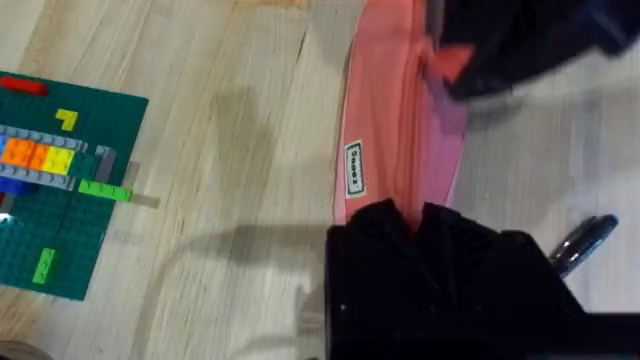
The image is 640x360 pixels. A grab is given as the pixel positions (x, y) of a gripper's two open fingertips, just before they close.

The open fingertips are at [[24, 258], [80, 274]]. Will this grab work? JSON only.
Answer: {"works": true}

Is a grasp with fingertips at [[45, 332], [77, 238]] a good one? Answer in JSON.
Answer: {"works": false, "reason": "slips"}

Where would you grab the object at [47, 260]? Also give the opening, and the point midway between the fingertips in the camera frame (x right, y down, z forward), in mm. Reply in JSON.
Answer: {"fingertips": [[32, 260], [71, 271]], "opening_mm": 31, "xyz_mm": [-194, 60, 266]}

